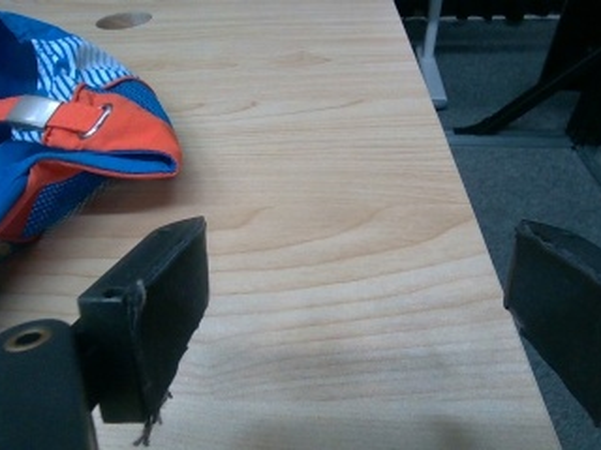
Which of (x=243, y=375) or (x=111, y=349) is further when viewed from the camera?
(x=243, y=375)

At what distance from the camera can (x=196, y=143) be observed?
222mm

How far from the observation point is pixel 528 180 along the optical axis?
107.5 cm

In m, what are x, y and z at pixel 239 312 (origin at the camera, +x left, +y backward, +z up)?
(0.021, -0.144, -0.031)

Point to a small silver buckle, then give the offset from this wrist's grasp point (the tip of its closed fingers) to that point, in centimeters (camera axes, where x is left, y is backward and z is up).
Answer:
(34,111), offset (12.6, -6.4, 5.7)

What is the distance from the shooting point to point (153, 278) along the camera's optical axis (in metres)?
0.07

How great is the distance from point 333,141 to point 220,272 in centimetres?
9.9

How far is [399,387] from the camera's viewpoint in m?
0.12

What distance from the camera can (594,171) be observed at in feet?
3.54

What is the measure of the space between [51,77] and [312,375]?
0.587ft

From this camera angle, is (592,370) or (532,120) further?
(532,120)

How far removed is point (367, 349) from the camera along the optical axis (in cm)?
13.1

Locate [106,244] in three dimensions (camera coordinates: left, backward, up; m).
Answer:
(0.080, -0.171, -0.008)

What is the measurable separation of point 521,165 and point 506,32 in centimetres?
110.1

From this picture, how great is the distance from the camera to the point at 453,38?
6.001 ft

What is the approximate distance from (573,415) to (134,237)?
730 millimetres

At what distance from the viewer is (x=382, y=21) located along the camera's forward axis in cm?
34.2

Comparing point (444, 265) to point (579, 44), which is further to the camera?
point (579, 44)
